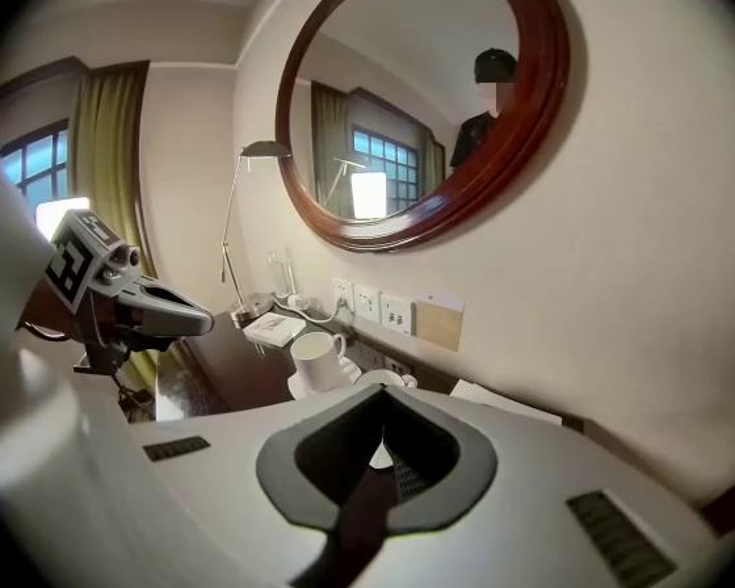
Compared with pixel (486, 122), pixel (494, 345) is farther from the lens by twelve centimetres.
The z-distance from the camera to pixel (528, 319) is twenty-six centimetres.
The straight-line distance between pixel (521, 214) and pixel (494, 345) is twenty-three centimetres.
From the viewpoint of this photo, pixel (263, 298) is seventy-seven centimetres away.
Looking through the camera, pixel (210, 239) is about one hundred seven centimetres away.
